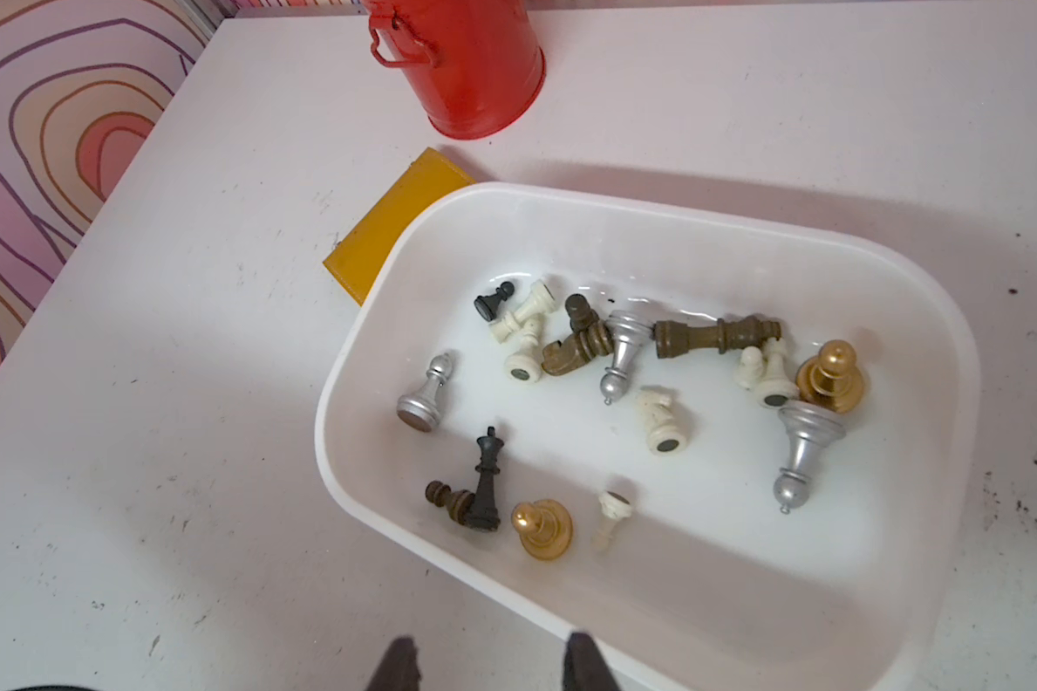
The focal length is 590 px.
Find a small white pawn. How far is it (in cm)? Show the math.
Pixel: (542, 301)
Edge pixels: (491, 332), (550, 292)
Span in the image = sqrt((550 - 491)**2 + (332 - 292)**2) = 71 px
True span ~ 4.0 cm
Depth = focal length * true span / span in the image = 590 * 4.0 / 71 = 33.2 cm
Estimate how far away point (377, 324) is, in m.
0.309
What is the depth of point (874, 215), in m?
0.291
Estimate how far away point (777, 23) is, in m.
0.362
